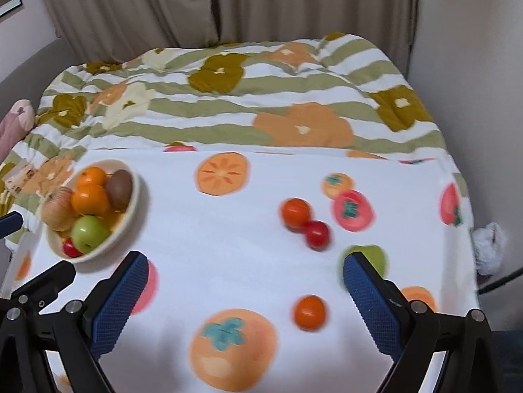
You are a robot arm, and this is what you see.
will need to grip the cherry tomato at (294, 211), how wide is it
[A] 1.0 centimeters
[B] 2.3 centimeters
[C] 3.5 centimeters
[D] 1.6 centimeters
[C]
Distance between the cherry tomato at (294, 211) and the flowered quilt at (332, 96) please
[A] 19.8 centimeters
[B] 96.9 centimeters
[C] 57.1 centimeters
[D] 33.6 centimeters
[C]
